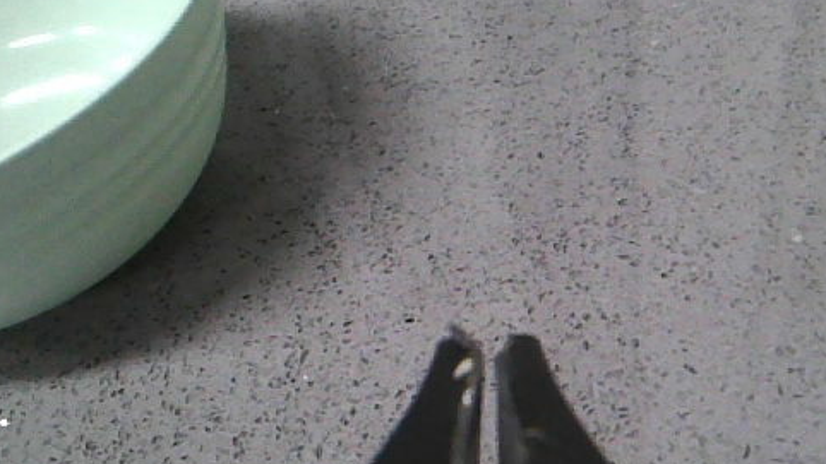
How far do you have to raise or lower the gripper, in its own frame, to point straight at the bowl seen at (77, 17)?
up 0.4 cm

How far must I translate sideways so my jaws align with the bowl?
left 16.9 cm

